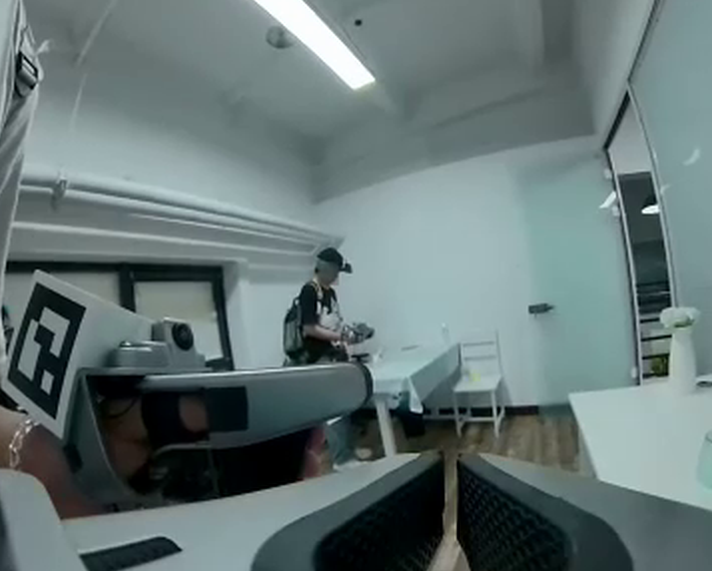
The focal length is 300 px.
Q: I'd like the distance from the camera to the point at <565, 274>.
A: 2130 mm
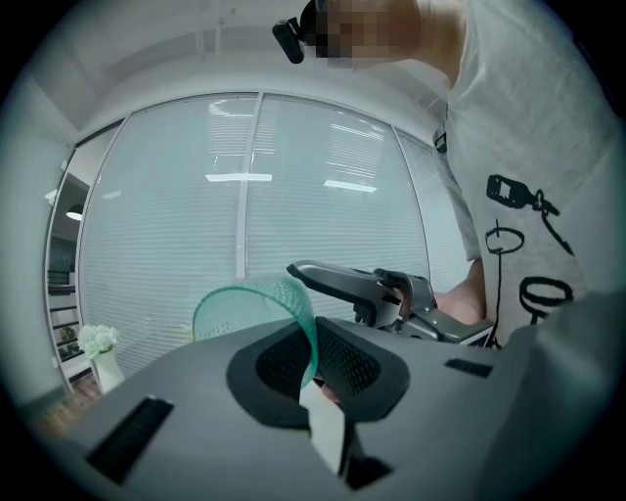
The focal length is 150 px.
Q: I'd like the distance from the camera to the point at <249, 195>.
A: 598 mm
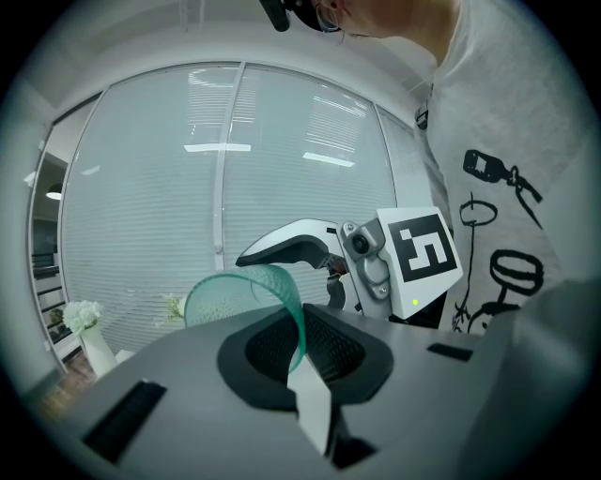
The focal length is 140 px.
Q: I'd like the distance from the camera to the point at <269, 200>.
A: 592 mm
